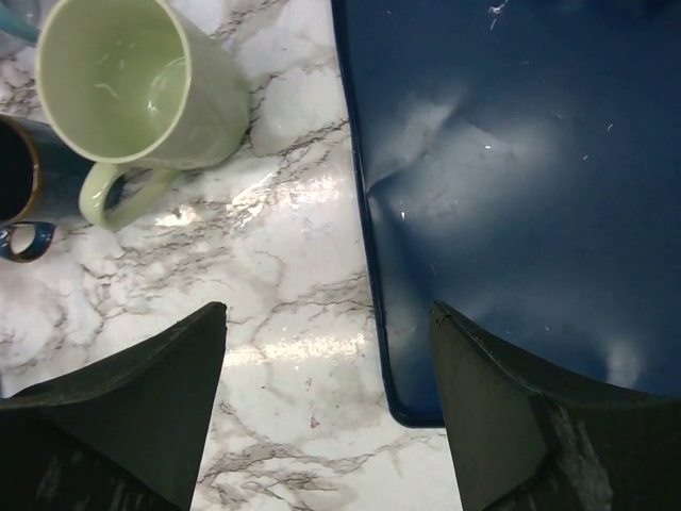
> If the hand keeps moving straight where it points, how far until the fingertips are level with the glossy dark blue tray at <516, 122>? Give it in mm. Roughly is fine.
146
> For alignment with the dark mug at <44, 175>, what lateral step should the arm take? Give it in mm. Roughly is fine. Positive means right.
-161
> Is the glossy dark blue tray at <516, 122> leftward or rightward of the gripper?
right
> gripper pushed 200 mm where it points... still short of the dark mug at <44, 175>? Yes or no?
No
